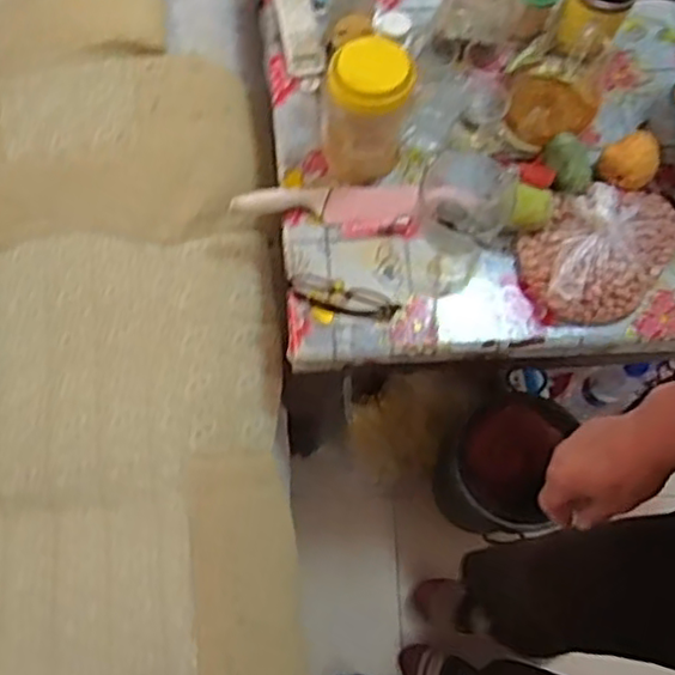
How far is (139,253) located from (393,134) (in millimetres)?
349

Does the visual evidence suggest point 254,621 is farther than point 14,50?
No

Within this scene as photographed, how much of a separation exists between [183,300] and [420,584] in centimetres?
69.4

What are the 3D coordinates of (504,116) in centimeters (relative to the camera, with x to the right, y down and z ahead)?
(20.1, -26.9, 98.7)

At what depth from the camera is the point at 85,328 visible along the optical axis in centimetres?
91.9

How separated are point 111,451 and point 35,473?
0.313 feet

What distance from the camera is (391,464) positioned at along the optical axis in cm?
131.7

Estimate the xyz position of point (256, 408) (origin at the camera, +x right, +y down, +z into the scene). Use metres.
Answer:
(-0.103, 0.091, 0.933)

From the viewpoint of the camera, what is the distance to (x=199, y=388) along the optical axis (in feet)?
3.024

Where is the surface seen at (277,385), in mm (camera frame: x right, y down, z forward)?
(-80, 64, 967)

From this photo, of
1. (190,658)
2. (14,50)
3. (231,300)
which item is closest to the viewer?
(190,658)

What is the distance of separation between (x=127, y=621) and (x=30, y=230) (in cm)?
53.6

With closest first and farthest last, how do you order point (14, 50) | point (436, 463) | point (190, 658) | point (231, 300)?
point (190, 658) → point (231, 300) → point (14, 50) → point (436, 463)

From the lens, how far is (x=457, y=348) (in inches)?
35.60

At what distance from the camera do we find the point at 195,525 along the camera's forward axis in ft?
2.876

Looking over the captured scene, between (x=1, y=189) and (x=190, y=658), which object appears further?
(x=1, y=189)

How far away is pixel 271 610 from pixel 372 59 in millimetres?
636

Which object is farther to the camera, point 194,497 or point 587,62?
point 587,62

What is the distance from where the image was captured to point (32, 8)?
1.106 metres

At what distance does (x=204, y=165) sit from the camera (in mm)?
1029

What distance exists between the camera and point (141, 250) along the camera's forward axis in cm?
96.9

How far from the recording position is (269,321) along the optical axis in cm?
98.7

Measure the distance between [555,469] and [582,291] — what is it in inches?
12.15
